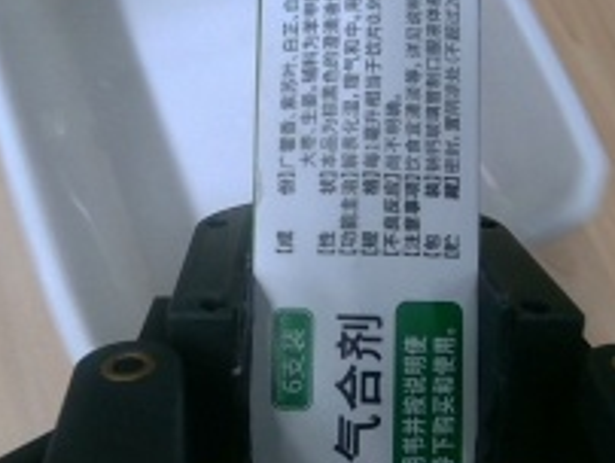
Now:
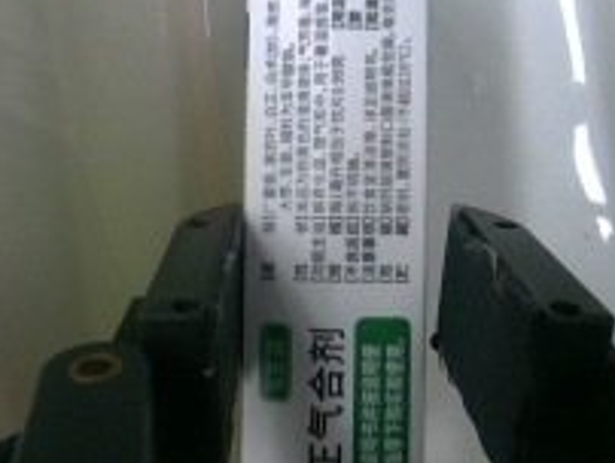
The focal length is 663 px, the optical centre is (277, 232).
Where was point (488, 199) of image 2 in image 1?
hidden
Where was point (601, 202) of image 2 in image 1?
hidden
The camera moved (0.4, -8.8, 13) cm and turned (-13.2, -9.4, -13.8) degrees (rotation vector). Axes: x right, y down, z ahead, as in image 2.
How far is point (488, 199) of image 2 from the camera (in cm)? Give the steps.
In image 1: hidden, so can't triangulate
Depth by eye ≈ 18.8 cm
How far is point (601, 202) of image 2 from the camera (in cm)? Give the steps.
In image 1: hidden, so can't triangulate
Depth by eye ≈ 18.4 cm
